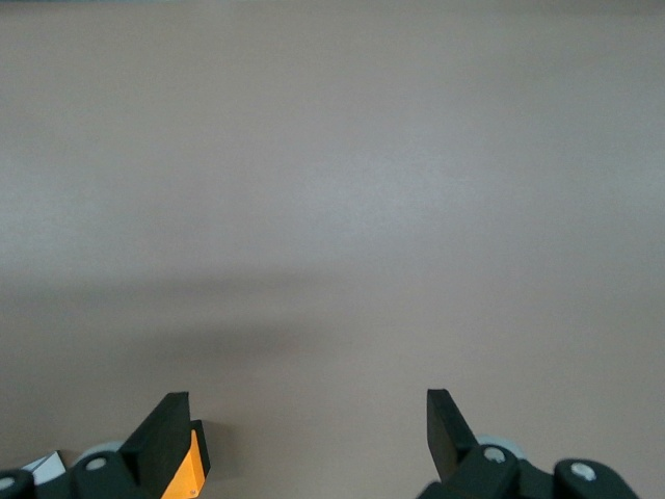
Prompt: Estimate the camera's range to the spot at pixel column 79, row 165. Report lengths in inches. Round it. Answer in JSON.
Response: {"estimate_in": 22}

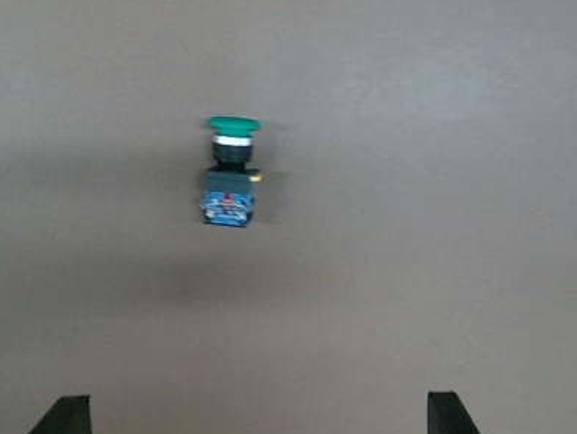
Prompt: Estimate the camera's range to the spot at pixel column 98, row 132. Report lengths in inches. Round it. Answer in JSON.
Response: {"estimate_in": 17}

